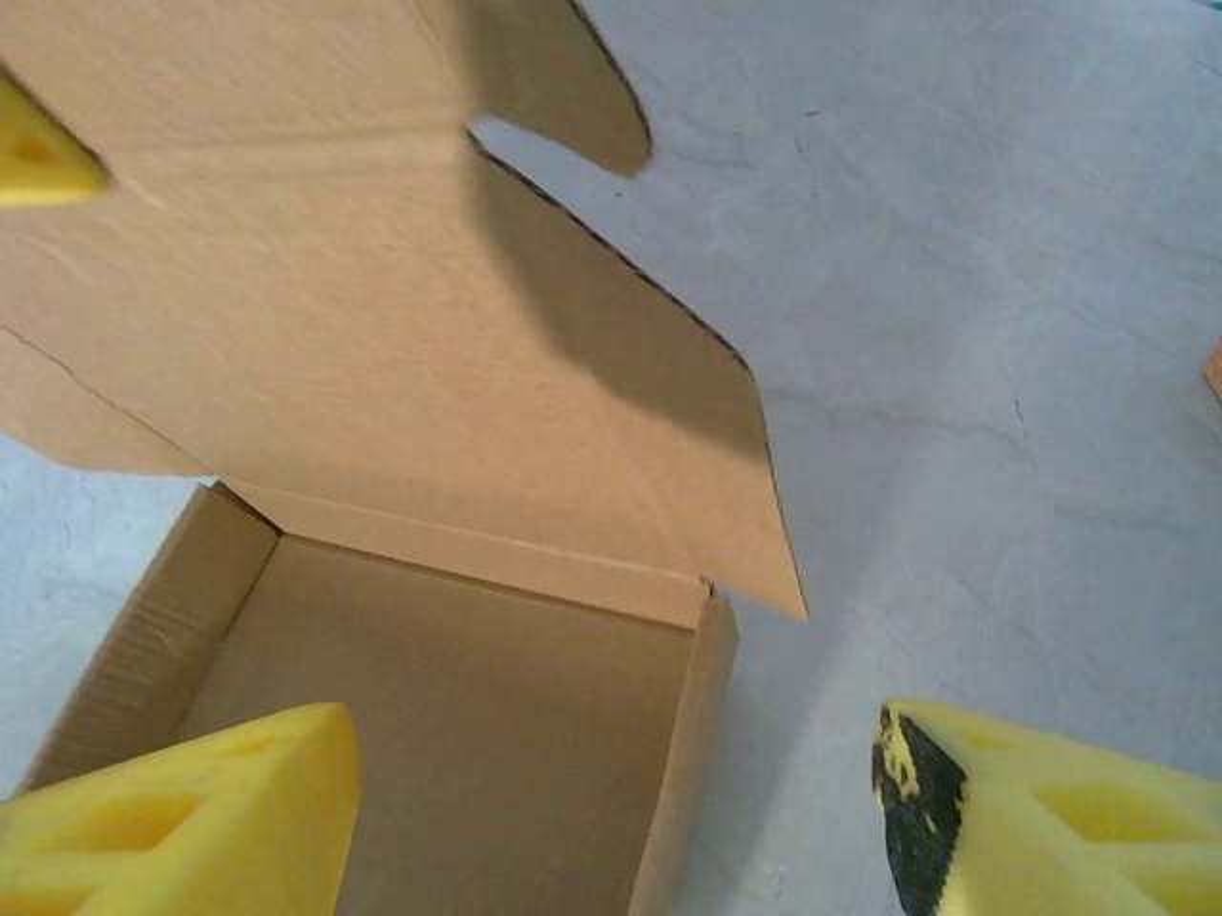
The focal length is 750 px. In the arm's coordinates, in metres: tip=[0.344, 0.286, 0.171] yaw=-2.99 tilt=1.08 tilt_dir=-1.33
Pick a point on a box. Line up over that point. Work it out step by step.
Box: at (485, 453)
Spot straight below the gripper: (700, 882)
Error right in the picture ≈ -0.034 m
Error up in the picture ≈ 0.075 m
Picture right, in the arm's axes = (cos(yaw), sin(yaw)) = (cos(-2.99), sin(-2.99)) = (-0.989, -0.151)
Picture up, in the arm's axes = (-sin(yaw), cos(yaw)) = (0.151, -0.989)
Move = error right · picture right + error up · picture up = -0.034 · (-0.989, -0.151) + 0.075 · (0.151, -0.989) = (0.045, -0.069) m
Target = tip + move = (0.344, 0.286) + (0.045, -0.069) = (0.389, 0.217) m
Length of the move = √(0.045² + (-0.069)²) = 0.082 m
Lined up before moving (within 0.02 m)? 0.082 ≥ 0.02, so no
